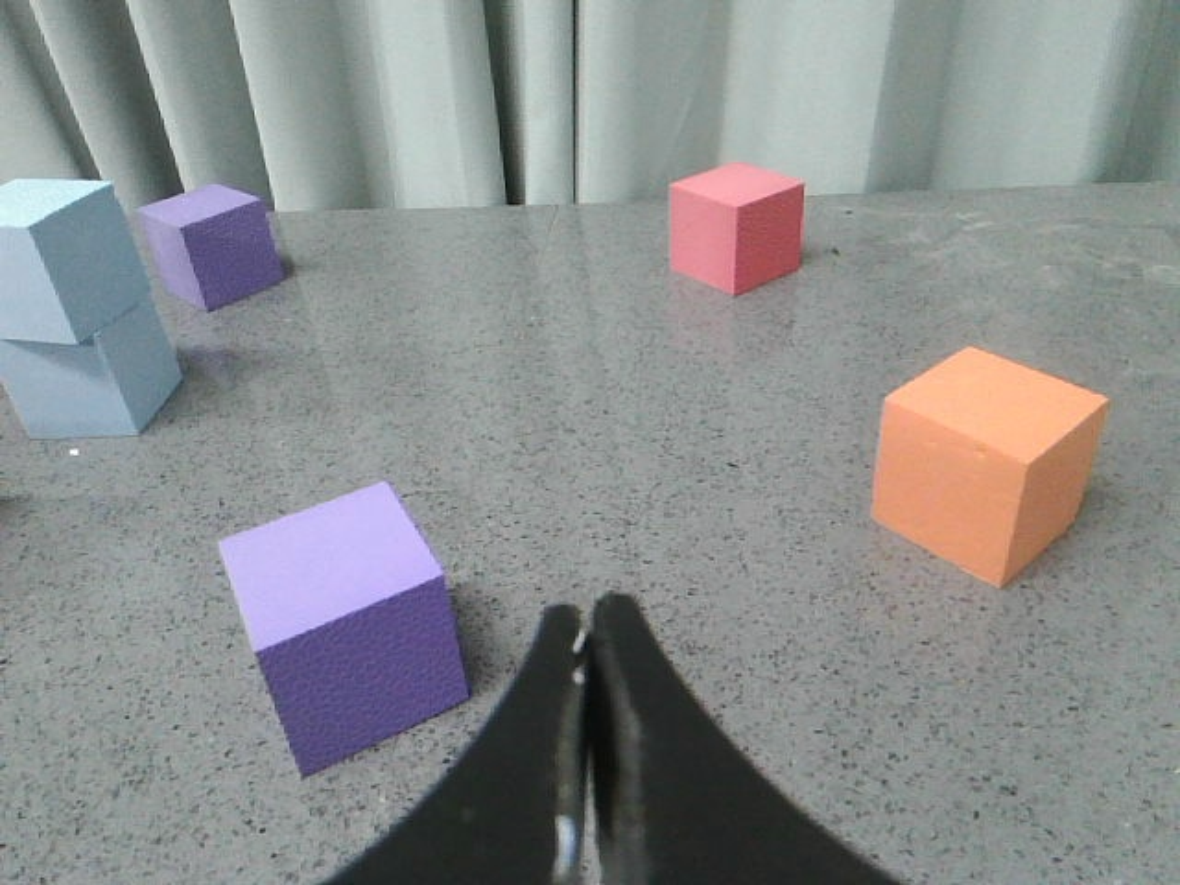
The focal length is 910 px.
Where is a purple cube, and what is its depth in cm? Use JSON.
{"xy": [211, 240], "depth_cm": 59.1}
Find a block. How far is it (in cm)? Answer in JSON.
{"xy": [989, 441], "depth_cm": 33.2}
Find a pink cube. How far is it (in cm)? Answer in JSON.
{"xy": [740, 211], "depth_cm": 55.0}
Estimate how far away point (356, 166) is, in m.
0.766
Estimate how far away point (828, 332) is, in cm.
53.2
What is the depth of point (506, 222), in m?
0.711
